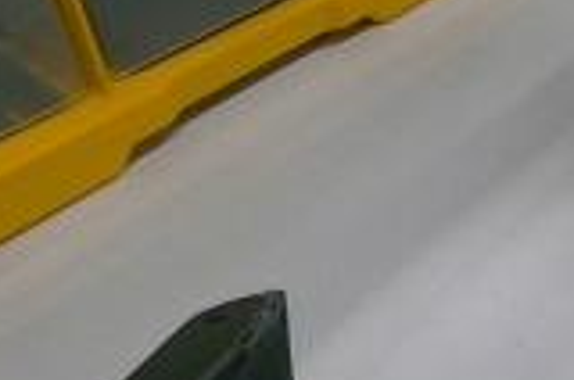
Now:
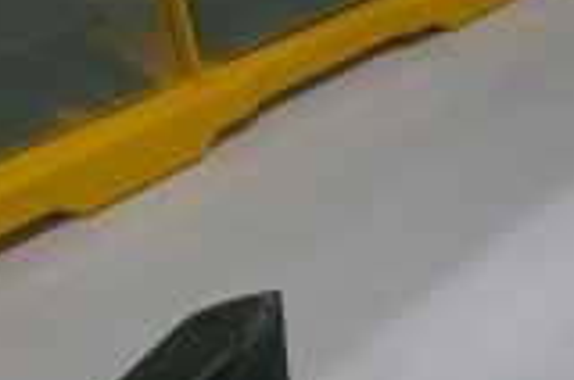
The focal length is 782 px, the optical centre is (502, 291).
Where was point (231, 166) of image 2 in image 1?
[152, 182]
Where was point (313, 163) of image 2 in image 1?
[240, 173]
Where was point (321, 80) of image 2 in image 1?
[248, 83]
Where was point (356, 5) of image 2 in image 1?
[281, 1]
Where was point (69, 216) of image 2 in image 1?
out of view
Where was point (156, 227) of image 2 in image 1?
[71, 253]
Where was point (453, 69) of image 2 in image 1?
[388, 64]
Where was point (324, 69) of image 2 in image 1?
[250, 72]
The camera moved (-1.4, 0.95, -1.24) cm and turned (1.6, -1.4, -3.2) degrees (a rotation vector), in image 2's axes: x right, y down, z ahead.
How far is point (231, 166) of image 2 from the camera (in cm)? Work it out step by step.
In image 1: (152, 182)
Lens distortion: small
Corrected for the turn = (152, 182) rotated by (-1.6, 1.4, 3.2) degrees = (182, 187)
Disparity in x = 182 - 231 = -49 px
Pixels from centre = 182 - 502 = -320 px
Depth = (focal length × move right - pixels from centre × move ahead) / disparity = (782 × (-1.4) - (-320) × (-1.24)) / (-49) = (-1094.8 - 396.8) / (-49) = -1491.6 / (-49) = 30.4 cm
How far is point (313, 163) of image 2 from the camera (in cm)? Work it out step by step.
In image 1: (240, 173)
Lens distortion: small
Corrected for the turn = (240, 173) rotated by (-1.6, 1.4, 3.2) degrees = (268, 182)
Disparity in x = 268 - 313 = -45 px
Pixels from centre = 268 - 502 = -234 px
Depth = (focal length × move right - pixels from centre × move ahead) / disparity = (782 × (-1.4) - (-234) × (-1.24)) / (-45) = (-1094.8 - 290.16) / (-45) = -1384.96 / (-45) = 30.8 cm
